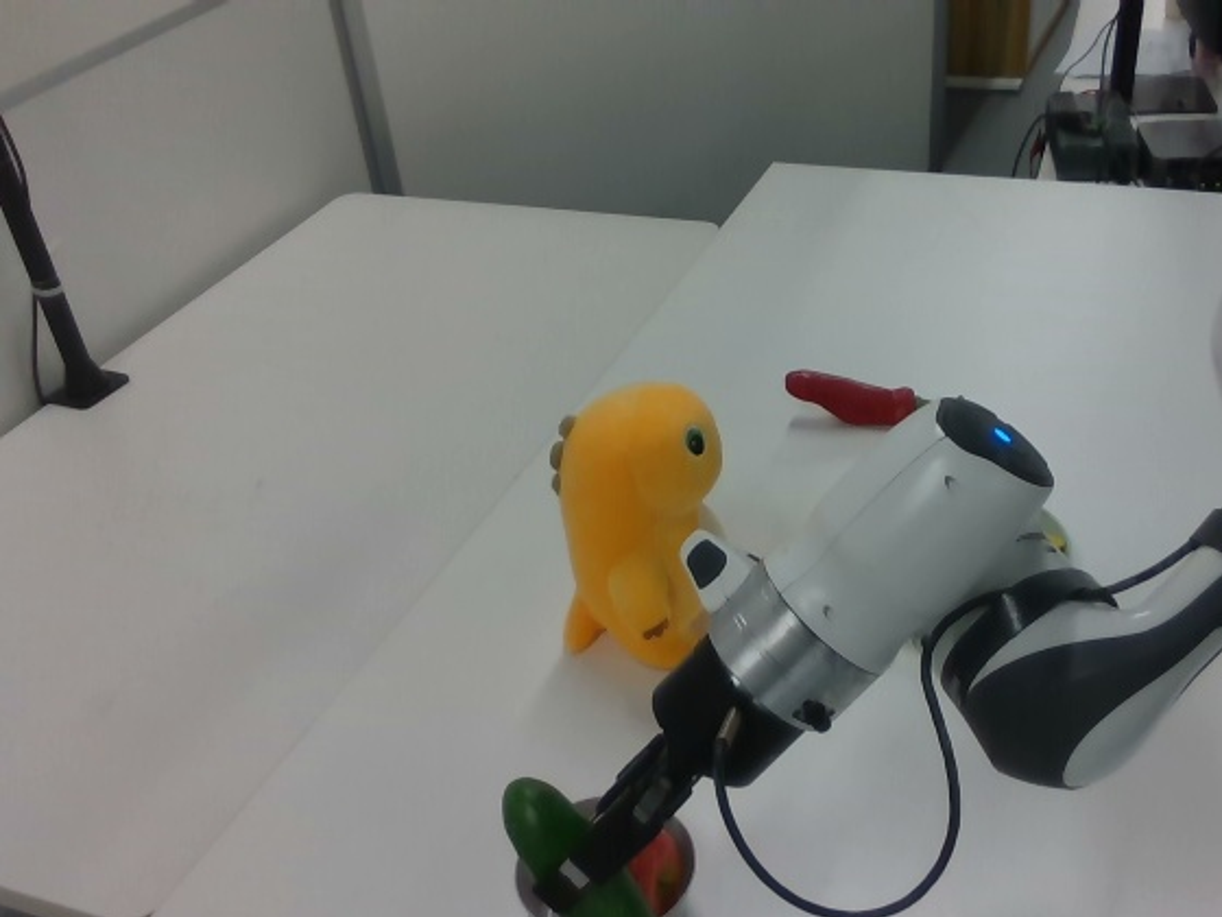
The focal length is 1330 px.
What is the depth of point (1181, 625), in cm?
66.0
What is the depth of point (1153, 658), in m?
0.653
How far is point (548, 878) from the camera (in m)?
0.730
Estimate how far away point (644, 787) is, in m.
0.692
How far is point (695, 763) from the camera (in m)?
0.689
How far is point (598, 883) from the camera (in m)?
0.695
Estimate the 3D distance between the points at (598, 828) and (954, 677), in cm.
20.2
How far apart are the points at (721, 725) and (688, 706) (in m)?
0.020
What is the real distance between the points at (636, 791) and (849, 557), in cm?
17.0
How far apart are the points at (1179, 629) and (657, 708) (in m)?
0.267
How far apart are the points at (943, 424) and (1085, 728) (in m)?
0.164
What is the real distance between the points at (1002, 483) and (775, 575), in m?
0.121
